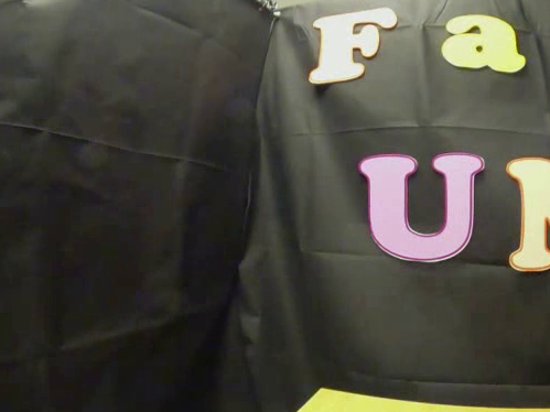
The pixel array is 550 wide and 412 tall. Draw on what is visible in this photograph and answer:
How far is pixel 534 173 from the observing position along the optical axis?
0.662 metres

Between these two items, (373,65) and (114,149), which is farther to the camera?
(373,65)

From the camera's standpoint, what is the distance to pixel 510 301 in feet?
2.109

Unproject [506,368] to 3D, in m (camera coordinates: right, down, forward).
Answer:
(0.544, 0.427, 0.609)

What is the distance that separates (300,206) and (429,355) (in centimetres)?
56.0

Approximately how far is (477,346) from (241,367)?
638mm

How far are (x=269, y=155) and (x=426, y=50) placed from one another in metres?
0.588

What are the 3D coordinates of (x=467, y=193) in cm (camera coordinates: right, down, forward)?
(44.9, -4.7, 73.5)

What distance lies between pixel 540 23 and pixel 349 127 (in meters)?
0.735

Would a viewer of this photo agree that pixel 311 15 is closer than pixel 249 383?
No

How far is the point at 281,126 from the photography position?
1.046 m

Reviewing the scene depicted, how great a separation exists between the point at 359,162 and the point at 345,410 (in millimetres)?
680

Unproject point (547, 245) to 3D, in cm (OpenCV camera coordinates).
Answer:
(61.9, 8.0, 62.1)

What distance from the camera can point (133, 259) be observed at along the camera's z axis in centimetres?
62.8

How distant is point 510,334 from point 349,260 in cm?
45.8

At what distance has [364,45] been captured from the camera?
3.169ft

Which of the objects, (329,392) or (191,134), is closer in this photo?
(329,392)

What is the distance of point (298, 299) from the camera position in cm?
93.1

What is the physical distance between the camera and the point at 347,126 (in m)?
0.944

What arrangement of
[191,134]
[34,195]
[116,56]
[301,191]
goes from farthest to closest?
1. [301,191]
2. [191,134]
3. [116,56]
4. [34,195]

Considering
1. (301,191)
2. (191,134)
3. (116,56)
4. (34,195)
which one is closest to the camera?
(34,195)

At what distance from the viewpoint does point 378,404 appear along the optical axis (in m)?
0.546

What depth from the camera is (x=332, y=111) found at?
979 millimetres
